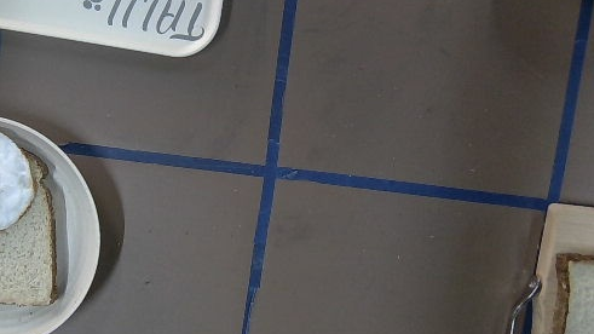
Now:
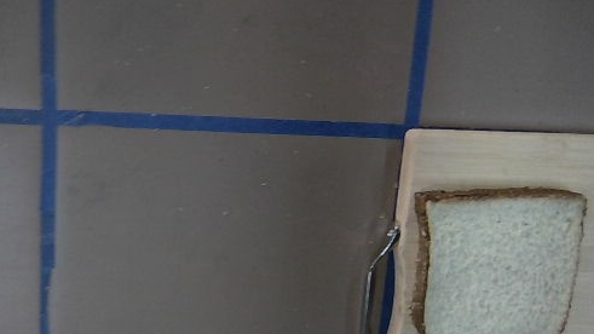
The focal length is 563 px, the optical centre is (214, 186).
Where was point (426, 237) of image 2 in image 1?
[566, 290]
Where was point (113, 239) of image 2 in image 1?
[307, 269]
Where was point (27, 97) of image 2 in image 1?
[255, 155]
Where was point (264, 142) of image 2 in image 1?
[434, 203]
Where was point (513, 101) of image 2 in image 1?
out of view
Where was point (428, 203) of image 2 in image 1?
[570, 263]
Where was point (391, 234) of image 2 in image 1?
[533, 285]
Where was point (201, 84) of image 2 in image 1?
[389, 155]
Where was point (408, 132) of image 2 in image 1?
[550, 205]
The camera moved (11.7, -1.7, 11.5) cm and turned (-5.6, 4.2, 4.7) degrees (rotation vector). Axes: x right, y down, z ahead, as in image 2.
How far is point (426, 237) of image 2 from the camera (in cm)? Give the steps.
Match in image 1: (566, 290)
Lens distortion: small
With the camera's turn undone = (566, 290) rotated by (5.6, -4.2, -4.7) degrees = (512, 205)
Disparity in x = 512 - 426 = 86 px
Pixels from centre = 512 - 214 = 298 px
Depth = (focal length · move right - pixels from centre · move ahead) / disparity = (563 · 11.7 - 298 · 11.5) / 86 = (6587.1 - 3427) / 86 = 3160.1 / 86 = 36.7 cm
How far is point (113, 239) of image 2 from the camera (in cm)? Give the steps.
Match in image 1: (307, 269)
Lens distortion: small
With the camera's turn undone = (307, 269) rotated by (5.6, -4.2, -4.7) degrees = (269, 207)
Disparity in x = 269 - 113 = 156 px
Pixels from centre = 269 - 214 = 55 px
Depth = (focal length · move right - pixels from centre · move ahead) / disparity = (563 · 11.7 - 55 · 11.5) / 156 = (6587.1 - 632.5) / 156 = 5954.6 / 156 = 38.2 cm
